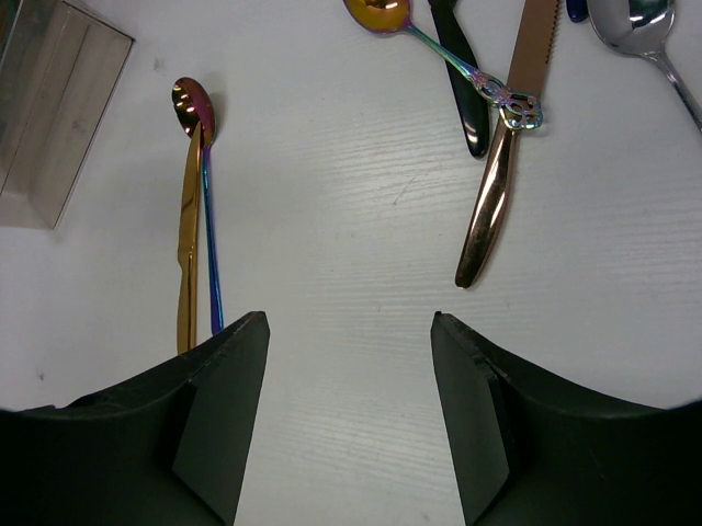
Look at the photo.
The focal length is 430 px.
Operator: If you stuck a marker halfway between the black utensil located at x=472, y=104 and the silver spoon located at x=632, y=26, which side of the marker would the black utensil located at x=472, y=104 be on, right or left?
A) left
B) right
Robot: A
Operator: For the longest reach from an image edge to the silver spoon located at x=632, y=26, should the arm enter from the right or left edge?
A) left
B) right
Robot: A
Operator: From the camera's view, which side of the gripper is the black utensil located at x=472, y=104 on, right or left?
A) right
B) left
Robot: A
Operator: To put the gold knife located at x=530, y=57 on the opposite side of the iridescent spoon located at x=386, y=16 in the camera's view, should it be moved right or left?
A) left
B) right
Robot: A
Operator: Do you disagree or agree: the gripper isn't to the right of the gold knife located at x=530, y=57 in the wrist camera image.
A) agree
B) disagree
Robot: A
